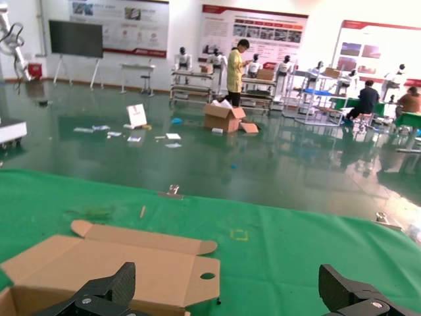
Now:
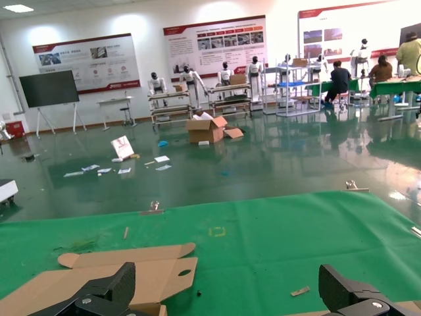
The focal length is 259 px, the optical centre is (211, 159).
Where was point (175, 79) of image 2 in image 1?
[202, 59]
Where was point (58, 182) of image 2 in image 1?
[66, 134]
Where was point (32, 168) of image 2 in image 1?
[43, 114]
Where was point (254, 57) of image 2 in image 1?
[287, 56]
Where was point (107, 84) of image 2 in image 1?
[134, 48]
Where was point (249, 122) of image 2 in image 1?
[265, 120]
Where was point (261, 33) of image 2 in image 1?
[300, 33]
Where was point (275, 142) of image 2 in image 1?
[286, 146]
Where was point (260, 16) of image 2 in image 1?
[303, 16]
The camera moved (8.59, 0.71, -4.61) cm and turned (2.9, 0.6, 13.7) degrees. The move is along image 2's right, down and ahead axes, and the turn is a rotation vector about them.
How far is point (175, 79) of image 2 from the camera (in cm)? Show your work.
Same point in image 1: (202, 59)
Lens distortion: small
Corrected for the turn = (202, 59) rotated by (-2.9, -0.6, -13.7) degrees = (178, 79)
Shift in x = 178 - 175 = 3 px, too small to triangulate
Depth: about 671.1 cm
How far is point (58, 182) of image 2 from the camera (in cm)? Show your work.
Same point in image 1: (66, 134)
Lens distortion: small
Corrected for the turn = (66, 134) rotated by (-2.9, -0.6, -13.7) degrees = (62, 182)
Shift in x = 62 - 58 = 4 px, too small to triangulate
Depth: about 356.2 cm
